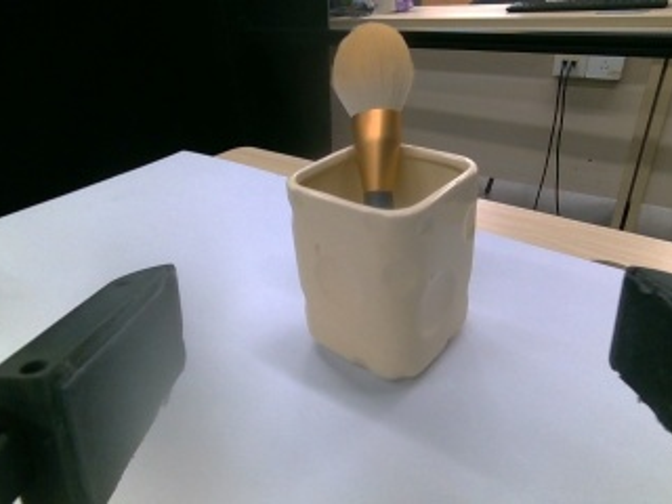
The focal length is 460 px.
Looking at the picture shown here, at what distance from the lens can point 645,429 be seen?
21.3cm

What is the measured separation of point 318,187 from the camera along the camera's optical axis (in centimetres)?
25.5

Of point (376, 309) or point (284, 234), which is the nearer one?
point (376, 309)

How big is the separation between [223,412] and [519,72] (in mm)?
1364

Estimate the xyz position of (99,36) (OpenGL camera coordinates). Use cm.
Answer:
(-58.6, 53.6, -114.9)

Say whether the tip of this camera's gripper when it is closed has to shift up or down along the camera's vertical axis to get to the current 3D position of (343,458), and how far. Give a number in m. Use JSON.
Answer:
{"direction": "down", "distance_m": 0.092}

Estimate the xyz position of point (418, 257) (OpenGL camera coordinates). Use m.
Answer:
(0.038, -0.002, -0.208)

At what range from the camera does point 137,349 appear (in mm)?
75

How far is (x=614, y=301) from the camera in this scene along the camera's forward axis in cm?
29.5

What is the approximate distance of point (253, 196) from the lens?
1.618 feet

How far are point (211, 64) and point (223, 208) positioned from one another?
1132 millimetres

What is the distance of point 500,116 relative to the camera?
1404mm

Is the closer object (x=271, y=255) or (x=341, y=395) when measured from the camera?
(x=341, y=395)

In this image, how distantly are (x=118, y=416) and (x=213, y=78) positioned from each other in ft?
5.012

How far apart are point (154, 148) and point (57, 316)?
1117mm

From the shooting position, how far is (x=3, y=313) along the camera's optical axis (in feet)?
1.139

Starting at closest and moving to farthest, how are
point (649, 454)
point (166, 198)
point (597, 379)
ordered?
1. point (649, 454)
2. point (597, 379)
3. point (166, 198)

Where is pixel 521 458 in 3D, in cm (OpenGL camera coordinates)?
(8.6, -9.6, -20.7)

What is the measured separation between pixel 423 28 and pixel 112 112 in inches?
32.70

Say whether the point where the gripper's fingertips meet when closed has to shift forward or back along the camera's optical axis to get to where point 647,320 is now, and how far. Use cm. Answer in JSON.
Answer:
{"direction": "back", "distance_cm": 3.5}

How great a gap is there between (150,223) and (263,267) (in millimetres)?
160

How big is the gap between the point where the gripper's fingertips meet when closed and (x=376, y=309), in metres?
0.116

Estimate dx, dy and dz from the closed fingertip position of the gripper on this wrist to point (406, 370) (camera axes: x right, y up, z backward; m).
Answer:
(0.025, -0.058, -0.133)

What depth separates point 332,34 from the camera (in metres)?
1.224

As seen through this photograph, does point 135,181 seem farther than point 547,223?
Yes

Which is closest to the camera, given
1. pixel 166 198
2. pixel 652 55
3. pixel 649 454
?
pixel 649 454

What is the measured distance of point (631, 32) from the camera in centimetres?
82.9
